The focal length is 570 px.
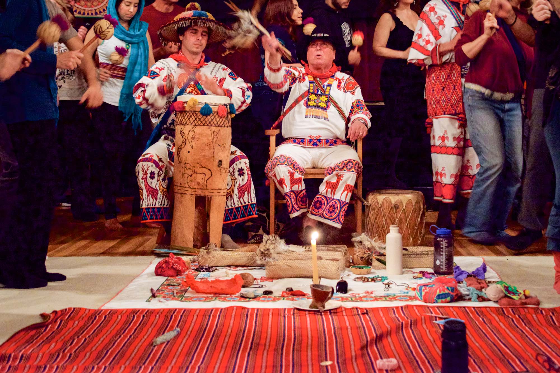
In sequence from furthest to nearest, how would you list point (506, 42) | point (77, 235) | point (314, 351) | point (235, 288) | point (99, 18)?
point (99, 18), point (77, 235), point (506, 42), point (235, 288), point (314, 351)

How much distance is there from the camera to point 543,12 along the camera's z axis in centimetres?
297

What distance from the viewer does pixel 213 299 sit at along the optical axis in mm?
2779

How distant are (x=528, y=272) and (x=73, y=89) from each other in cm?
406

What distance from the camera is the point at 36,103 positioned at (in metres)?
3.09

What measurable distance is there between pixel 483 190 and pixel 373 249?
40.2 inches

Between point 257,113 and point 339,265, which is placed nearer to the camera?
point 339,265

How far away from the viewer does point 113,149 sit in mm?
4945

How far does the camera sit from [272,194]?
428 cm

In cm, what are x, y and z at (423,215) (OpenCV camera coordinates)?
(102, 21, 404)

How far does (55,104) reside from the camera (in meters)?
3.26

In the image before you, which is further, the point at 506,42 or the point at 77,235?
the point at 77,235

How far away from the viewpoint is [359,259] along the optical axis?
11.3ft

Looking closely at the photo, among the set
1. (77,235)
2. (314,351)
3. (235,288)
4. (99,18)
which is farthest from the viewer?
(99,18)

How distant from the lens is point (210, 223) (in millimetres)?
3893

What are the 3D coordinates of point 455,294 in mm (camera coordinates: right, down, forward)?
(831, 511, 2684)

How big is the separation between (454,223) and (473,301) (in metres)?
2.34

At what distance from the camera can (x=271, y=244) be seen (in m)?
3.38

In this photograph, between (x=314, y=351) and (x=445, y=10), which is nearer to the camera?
(x=314, y=351)

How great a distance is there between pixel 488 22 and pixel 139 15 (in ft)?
9.39

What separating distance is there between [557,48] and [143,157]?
105 inches

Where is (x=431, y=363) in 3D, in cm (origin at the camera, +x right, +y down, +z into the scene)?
(51, 60, 192)

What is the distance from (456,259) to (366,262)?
633mm
